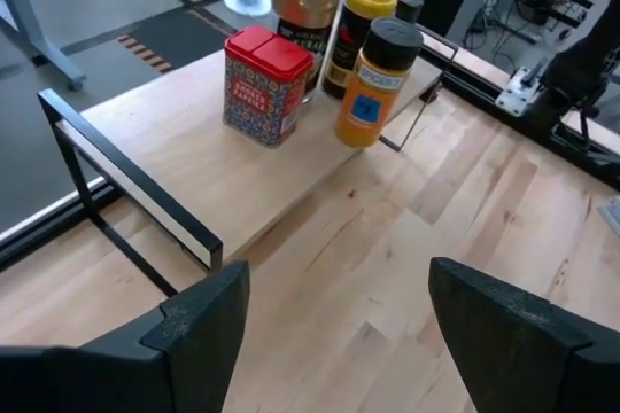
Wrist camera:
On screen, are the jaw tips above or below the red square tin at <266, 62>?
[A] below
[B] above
[A]
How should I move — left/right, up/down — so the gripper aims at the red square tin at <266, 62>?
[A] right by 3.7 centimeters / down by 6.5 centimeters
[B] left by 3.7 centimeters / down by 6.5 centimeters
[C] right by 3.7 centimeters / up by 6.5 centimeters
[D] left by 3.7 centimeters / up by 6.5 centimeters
[D]
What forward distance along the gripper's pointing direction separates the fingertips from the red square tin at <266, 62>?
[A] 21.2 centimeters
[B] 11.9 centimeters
[A]
